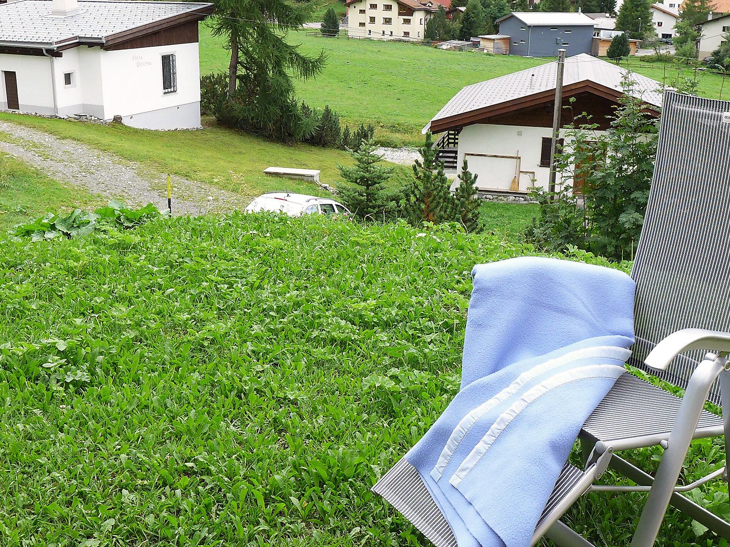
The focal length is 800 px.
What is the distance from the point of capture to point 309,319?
3888mm

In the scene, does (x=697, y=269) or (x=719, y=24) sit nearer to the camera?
(x=697, y=269)

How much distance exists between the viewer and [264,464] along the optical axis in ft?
8.73

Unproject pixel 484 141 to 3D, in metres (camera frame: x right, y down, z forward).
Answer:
(3.48, -3.86, 23.27)

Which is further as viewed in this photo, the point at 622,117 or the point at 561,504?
the point at 622,117

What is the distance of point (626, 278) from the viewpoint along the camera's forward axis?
2589mm

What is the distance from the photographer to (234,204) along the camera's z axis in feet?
59.8

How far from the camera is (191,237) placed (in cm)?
533

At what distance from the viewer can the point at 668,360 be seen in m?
1.63

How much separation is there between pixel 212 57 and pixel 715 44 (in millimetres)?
48818

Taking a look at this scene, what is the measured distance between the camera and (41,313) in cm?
394

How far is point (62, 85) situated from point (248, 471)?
2519 cm

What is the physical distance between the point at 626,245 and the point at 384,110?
3204 centimetres

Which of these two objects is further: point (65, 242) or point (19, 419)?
point (65, 242)

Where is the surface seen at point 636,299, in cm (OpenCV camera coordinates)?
(90, 9, 265)

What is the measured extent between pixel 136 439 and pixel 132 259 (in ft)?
6.96

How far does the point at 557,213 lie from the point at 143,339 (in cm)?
599

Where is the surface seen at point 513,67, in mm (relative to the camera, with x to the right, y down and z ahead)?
(10643, -14794, 57260)

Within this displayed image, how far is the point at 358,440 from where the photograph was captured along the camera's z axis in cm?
281

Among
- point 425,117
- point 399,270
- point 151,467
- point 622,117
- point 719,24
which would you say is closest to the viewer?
point 151,467

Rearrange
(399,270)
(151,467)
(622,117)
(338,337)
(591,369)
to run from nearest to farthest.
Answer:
(591,369)
(151,467)
(338,337)
(399,270)
(622,117)

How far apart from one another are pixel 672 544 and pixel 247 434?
56.4 inches

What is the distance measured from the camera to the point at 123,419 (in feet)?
9.66
